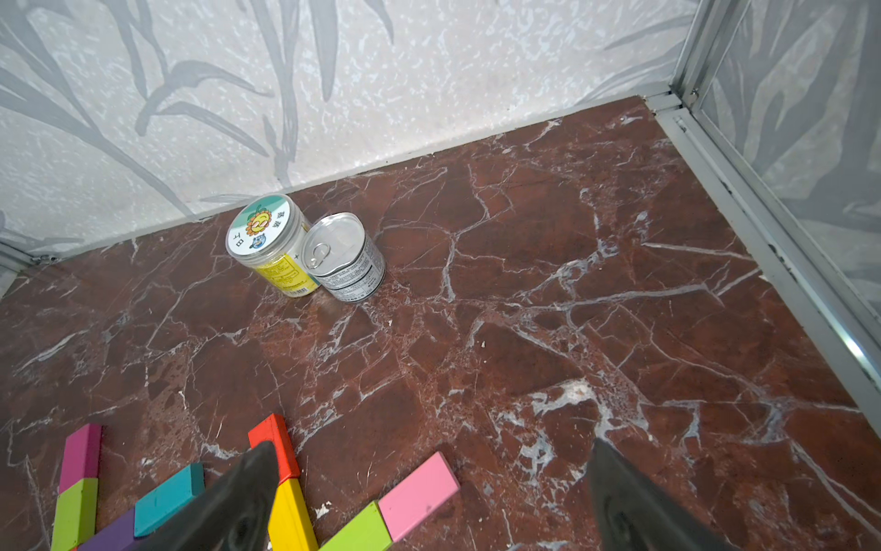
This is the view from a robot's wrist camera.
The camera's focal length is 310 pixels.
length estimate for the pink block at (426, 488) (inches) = 2.5
